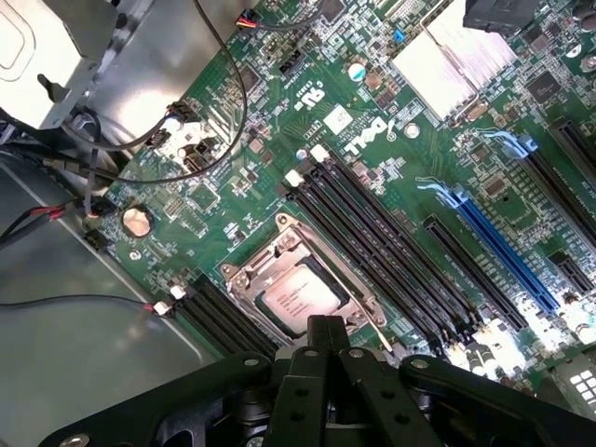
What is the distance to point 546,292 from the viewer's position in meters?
0.21

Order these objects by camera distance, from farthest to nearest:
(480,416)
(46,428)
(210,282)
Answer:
1. (210,282)
2. (46,428)
3. (480,416)

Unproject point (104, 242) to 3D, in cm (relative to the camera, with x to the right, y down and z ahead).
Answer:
(-14.1, 1.1, 26.7)

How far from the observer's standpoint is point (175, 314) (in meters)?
0.28

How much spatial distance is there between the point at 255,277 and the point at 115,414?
0.564 feet

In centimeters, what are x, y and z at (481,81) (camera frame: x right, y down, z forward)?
(9.4, -7.4, 18.4)

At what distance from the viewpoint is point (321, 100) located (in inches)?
8.31

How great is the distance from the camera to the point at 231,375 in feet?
0.31

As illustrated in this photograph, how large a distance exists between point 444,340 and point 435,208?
0.285 feet

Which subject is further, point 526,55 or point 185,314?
point 185,314

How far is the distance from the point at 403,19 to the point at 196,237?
0.18 m

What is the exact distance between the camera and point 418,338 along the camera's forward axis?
25.0 centimetres

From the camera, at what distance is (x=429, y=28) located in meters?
0.18

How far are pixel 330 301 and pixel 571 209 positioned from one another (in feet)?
0.48

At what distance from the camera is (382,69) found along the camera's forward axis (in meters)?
0.20

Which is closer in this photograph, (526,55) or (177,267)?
(526,55)

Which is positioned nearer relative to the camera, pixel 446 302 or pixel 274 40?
pixel 274 40

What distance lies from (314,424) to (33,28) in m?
0.17

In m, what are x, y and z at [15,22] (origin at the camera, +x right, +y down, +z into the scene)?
(-0.110, -0.080, 0.141)

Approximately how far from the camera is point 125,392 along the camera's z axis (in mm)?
219

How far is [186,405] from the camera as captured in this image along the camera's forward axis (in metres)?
0.08

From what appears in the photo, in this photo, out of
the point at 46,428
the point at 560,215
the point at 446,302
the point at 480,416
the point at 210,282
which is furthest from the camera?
the point at 210,282

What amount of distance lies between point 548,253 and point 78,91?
10.30 inches
